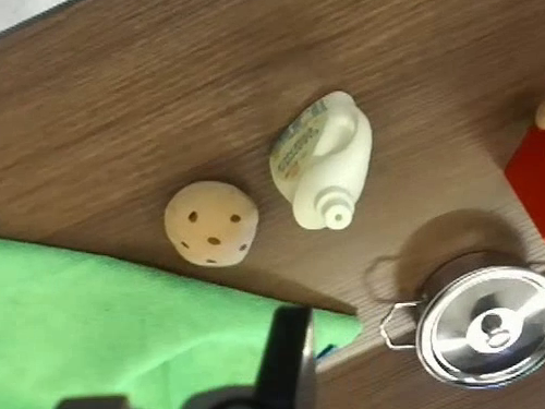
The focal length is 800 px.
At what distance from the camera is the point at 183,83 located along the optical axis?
17.55 inches

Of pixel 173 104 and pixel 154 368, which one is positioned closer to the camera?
pixel 173 104

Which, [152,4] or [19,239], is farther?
[19,239]

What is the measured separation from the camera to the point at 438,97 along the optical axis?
460 mm

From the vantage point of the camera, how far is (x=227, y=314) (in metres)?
0.490

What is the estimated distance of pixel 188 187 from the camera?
1.510 ft

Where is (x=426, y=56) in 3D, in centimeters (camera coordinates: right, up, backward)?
(8.7, 8.4, -44.8)

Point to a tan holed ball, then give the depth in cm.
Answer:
(212, 224), 45.1 cm

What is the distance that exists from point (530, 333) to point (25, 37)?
13.52 inches

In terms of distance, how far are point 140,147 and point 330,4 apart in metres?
0.131

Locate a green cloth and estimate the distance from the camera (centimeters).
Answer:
[29,319], 50.0 centimeters

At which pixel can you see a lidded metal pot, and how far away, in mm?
[494, 328], 501 mm

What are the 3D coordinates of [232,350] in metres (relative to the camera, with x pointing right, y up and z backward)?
(-0.025, -0.094, -0.520)

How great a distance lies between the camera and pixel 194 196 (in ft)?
1.485

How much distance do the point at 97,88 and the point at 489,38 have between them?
215 mm

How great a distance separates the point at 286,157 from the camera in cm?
45.2

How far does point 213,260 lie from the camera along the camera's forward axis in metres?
0.466

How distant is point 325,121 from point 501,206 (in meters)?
0.139

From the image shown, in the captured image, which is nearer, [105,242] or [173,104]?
[173,104]

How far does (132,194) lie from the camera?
47.5cm
